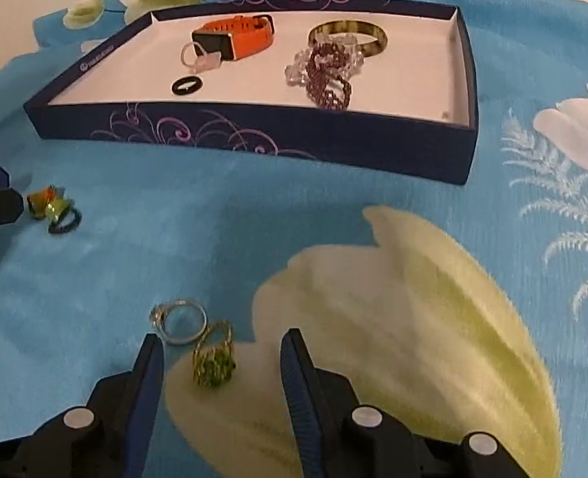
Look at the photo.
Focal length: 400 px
1. What distance separates the spot at column 220, row 378 from the camera?
About 4.9 inches from the camera.
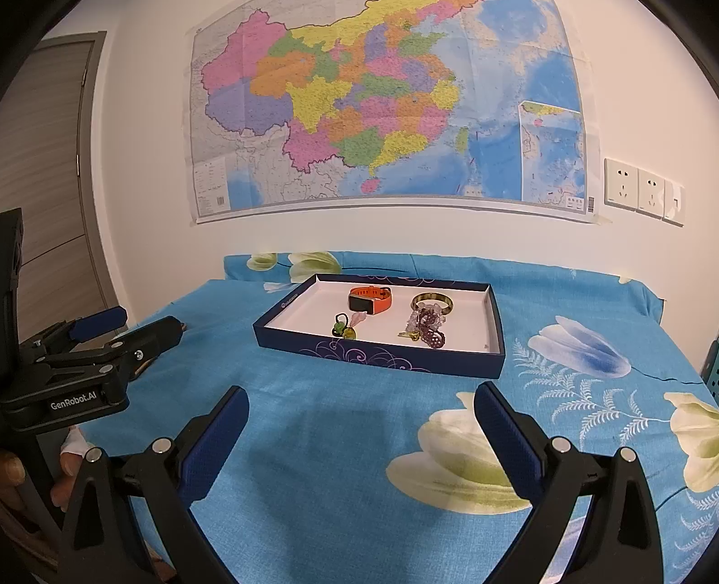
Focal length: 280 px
2. What distance separates the colourful wall map at pixel column 386, row 101 from the camera?
About 16.4 inches from the camera.
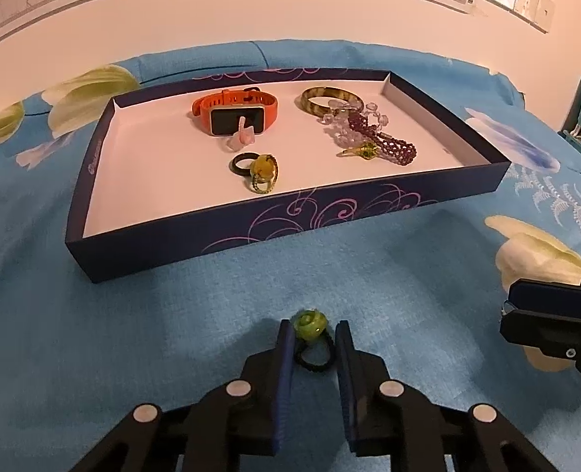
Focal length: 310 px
3. What distance separates the green bead at pixel column 310, row 338 from the camera?
About 4.8 inches from the camera.
